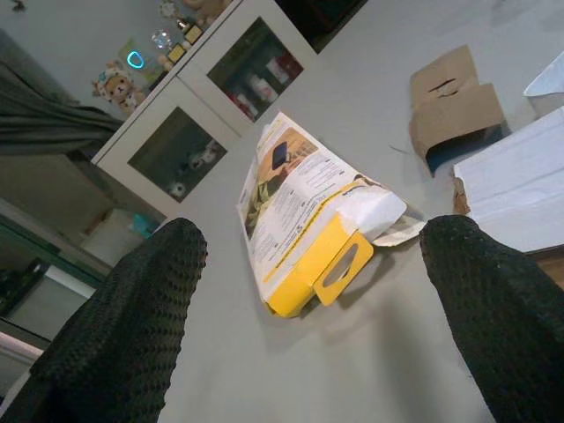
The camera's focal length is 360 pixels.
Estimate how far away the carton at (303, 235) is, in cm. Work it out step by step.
Real span ≈ 10.4 cm
Endpoints: (260, 296), (352, 167)
Apparent span = √((352 − 260)² + (296 − 167)²) = 158 px
Distance = focal length × real span ÷ apparent span = 360 × 10.4 ÷ 158 = 23.7 cm
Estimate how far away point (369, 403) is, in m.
0.165
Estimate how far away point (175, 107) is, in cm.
103.2
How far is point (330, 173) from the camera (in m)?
0.242
